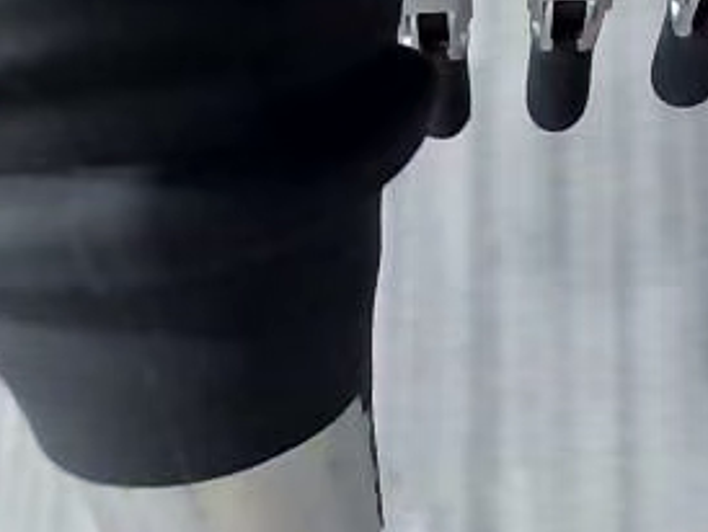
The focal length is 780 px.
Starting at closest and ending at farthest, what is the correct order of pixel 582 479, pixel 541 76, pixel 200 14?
1. pixel 200 14
2. pixel 541 76
3. pixel 582 479

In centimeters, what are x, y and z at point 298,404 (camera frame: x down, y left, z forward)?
(1.2, 0.5, 6.8)

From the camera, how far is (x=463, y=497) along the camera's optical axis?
2.179ft

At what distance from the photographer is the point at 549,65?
176 millimetres

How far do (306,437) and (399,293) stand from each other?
2.203 ft

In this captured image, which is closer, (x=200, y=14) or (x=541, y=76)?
(x=200, y=14)

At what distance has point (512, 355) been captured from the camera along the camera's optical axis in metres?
0.653

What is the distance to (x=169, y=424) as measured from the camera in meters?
0.065

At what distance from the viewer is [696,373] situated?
0.561 metres

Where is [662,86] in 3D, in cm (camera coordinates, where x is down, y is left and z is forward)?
(-4.2, -7.2, 17.5)

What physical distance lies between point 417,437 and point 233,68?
676mm

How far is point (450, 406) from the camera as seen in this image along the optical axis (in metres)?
0.684

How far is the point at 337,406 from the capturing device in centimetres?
7.1

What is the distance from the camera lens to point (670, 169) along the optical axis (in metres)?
0.595

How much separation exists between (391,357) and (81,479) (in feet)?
2.193

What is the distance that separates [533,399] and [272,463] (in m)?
0.595

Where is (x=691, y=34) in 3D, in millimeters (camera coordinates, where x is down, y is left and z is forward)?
(-46, -68, 151)

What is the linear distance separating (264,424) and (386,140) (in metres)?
0.026

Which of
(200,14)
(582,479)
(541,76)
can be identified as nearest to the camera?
(200,14)

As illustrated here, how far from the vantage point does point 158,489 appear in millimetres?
68

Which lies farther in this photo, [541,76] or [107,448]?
[541,76]

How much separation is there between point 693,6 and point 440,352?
22.54 inches
